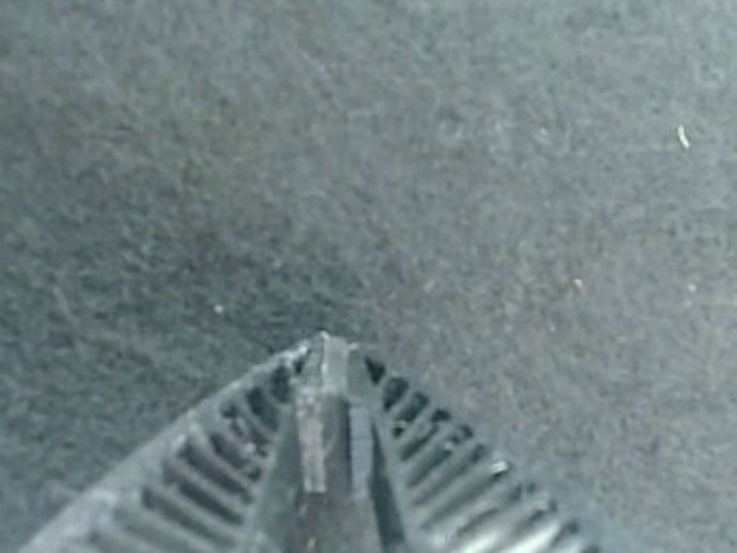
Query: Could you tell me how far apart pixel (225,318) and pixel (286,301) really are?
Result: 9 mm
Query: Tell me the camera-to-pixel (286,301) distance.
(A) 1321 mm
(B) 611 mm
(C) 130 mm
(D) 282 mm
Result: (C) 130 mm
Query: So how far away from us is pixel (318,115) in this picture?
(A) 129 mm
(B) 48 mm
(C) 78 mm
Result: (A) 129 mm
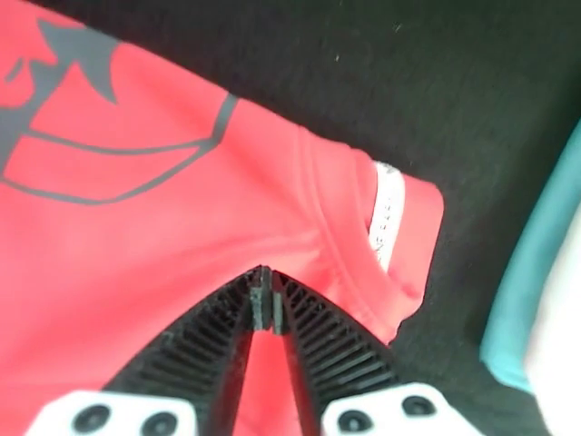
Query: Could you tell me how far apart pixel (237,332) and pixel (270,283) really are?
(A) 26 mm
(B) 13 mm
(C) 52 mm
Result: (A) 26 mm
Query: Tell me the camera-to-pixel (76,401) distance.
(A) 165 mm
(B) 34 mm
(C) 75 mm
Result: (C) 75 mm
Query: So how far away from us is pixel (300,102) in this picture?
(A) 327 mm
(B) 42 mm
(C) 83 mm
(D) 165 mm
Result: (D) 165 mm
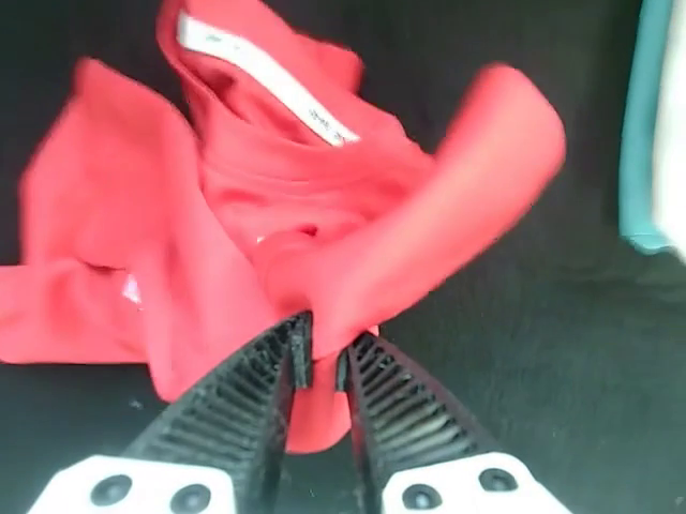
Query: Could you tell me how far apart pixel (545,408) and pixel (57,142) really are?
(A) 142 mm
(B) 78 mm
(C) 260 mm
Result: (C) 260 mm
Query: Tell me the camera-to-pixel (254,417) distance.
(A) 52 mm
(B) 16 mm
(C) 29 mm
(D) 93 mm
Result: (D) 93 mm
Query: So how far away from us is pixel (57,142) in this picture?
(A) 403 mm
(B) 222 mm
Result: (B) 222 mm
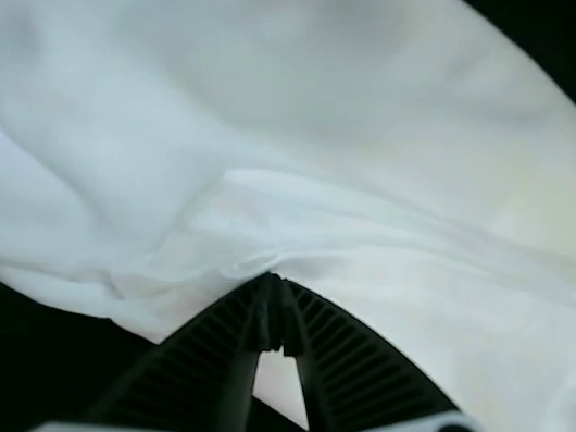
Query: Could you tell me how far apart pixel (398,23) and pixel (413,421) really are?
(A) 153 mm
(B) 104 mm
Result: (B) 104 mm
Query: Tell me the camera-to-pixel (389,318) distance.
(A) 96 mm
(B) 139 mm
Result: (B) 139 mm
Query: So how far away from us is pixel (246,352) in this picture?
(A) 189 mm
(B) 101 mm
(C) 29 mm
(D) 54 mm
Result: (B) 101 mm
